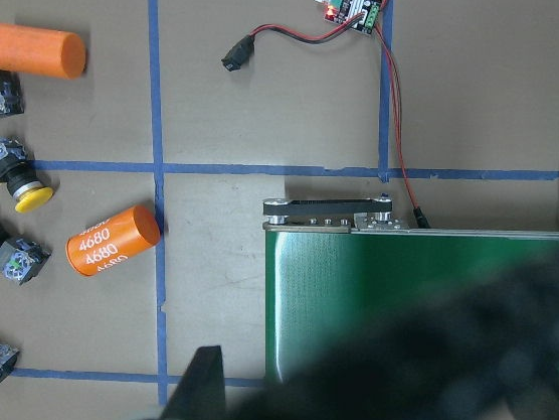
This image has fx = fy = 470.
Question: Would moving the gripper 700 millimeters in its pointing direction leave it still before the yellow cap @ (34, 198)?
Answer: no

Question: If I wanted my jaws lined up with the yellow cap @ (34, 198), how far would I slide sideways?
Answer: left 312 millimeters

